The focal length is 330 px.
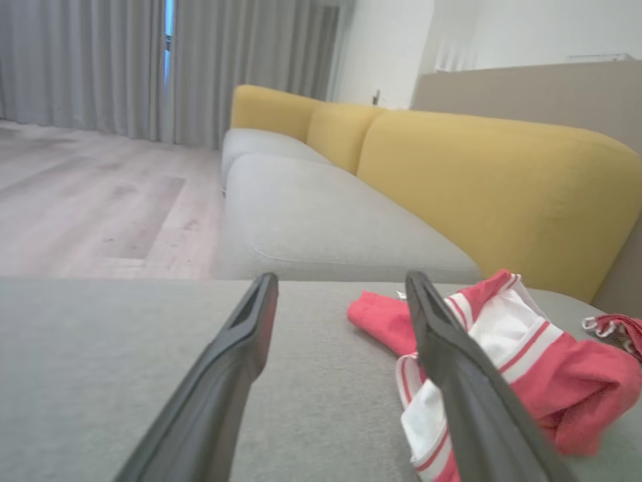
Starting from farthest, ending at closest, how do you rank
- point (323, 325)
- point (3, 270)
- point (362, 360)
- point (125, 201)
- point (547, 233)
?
point (125, 201) > point (3, 270) > point (547, 233) > point (323, 325) > point (362, 360)

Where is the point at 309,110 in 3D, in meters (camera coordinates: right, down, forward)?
(-0.083, -1.035, 2.653)

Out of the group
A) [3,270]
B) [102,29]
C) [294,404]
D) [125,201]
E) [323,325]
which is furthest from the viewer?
[102,29]

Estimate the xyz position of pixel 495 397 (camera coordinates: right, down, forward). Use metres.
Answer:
(0.034, 0.031, 0.060)

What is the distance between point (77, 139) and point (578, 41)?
3310mm

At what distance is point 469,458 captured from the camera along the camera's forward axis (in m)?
0.059

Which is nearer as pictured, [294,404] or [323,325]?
[294,404]

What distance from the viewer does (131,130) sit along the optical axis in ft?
10.472

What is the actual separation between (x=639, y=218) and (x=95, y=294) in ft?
3.521

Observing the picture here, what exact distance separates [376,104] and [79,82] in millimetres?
2646

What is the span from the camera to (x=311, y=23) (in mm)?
3235

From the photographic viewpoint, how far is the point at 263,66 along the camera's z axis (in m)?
3.283

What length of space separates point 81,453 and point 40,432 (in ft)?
0.101

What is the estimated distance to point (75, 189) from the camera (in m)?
1.676

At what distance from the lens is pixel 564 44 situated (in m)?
1.231

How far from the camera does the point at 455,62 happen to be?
1.770 meters

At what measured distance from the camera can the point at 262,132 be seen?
2355 mm

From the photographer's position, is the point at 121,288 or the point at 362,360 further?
the point at 121,288

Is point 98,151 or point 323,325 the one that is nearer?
point 323,325

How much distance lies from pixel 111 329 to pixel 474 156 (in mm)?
893

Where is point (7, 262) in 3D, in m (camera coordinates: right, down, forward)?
(-0.954, 0.064, 1.006)

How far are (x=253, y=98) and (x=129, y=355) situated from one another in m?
2.645

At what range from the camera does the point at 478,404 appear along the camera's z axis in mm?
61
